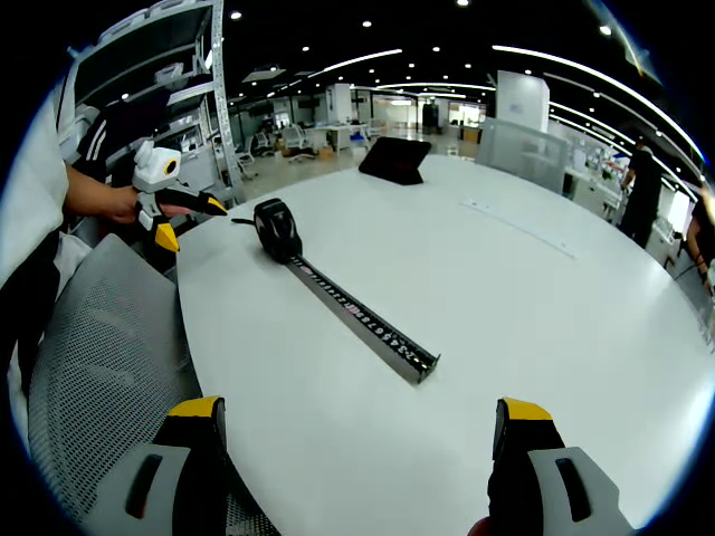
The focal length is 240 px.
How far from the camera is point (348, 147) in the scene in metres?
4.165

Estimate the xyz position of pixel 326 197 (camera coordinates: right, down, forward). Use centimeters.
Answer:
(-8.1, -20.6, 52.9)

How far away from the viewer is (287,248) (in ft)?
1.044

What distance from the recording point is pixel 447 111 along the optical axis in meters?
4.421

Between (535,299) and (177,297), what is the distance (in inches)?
21.34

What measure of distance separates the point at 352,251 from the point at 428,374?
20.5 centimetres

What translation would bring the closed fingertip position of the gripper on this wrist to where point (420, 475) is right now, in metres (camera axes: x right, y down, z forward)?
(0.039, 0.077, 0.001)

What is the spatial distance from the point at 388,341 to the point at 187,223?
115.5cm

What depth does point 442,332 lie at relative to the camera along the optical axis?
0.223 metres

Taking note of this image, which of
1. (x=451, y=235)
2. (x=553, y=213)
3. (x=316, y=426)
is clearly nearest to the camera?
(x=316, y=426)

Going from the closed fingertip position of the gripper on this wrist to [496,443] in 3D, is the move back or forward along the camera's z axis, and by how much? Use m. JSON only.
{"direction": "back", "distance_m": 0.053}

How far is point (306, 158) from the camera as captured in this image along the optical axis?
13.088 feet

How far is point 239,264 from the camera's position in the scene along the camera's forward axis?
33.5 centimetres

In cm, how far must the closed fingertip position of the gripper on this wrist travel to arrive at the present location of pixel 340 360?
8.6

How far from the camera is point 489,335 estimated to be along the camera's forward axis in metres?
0.214

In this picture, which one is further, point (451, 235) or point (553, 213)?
point (553, 213)

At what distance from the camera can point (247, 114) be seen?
4244mm

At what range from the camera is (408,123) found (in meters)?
5.015

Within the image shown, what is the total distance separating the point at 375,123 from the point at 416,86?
179.3 centimetres

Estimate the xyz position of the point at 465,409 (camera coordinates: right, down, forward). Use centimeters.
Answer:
(8.6, 10.3, 16.2)

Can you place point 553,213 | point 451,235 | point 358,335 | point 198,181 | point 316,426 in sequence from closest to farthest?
point 316,426 → point 358,335 → point 451,235 → point 553,213 → point 198,181

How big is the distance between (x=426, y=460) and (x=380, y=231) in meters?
0.324

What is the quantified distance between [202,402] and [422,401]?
16.0cm

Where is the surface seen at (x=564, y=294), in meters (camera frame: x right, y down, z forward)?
(0.290, 0.014, 0.245)

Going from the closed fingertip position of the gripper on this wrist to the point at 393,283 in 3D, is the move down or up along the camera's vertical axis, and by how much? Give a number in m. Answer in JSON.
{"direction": "up", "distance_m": 0.063}

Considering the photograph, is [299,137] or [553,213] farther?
[299,137]

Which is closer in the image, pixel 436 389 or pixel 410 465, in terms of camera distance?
pixel 410 465
